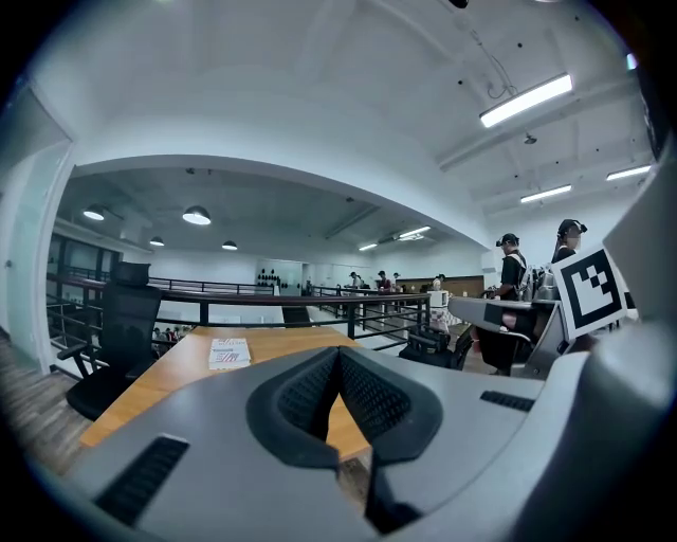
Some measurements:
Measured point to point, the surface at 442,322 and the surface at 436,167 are 3.24 m apart.
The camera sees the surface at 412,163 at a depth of 2.48 m.
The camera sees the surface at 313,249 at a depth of 6.65 m.
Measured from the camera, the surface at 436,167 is 2.91 m away.
